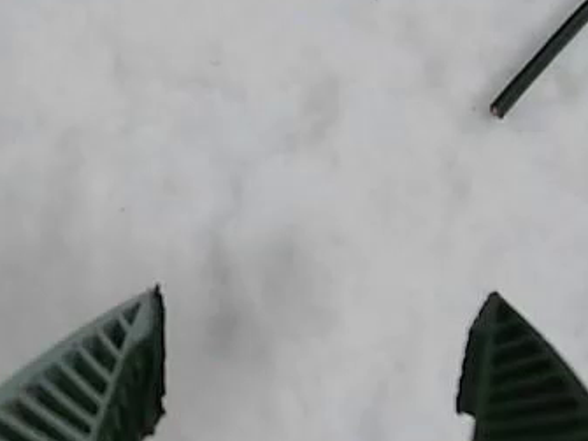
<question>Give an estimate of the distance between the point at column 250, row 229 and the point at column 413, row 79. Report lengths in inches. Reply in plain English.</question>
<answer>Approximately 1.7 inches.</answer>
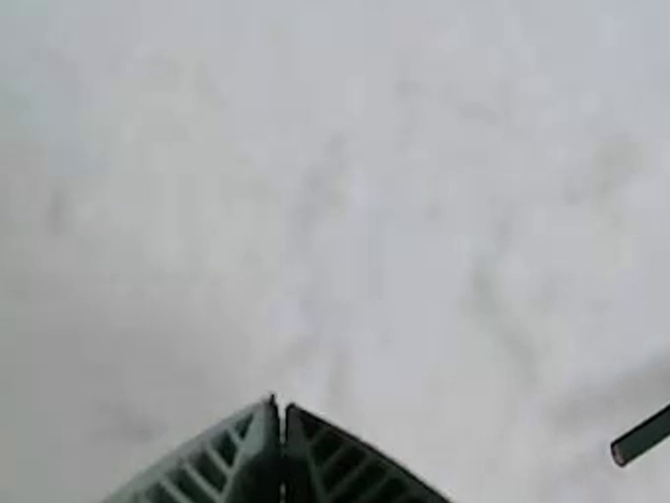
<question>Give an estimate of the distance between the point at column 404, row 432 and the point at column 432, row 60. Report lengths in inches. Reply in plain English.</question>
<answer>Approximately 2.9 inches.</answer>
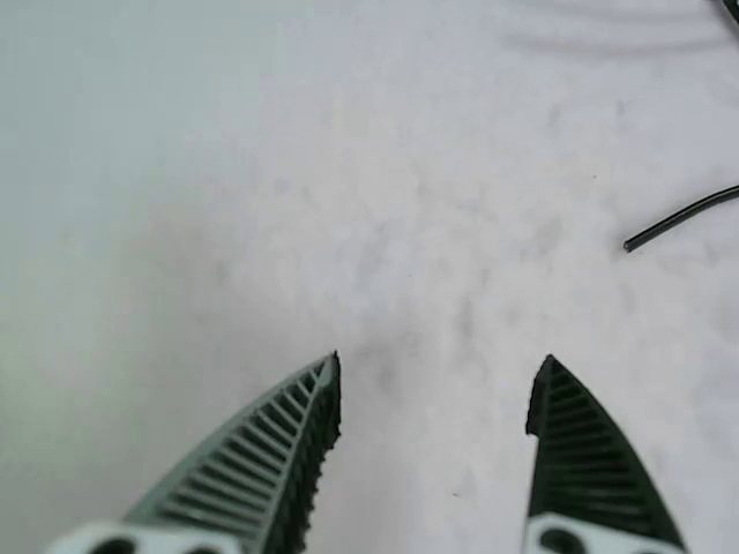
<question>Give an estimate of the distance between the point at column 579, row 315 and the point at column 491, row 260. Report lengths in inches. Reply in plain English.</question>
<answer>Approximately 1.2 inches.</answer>
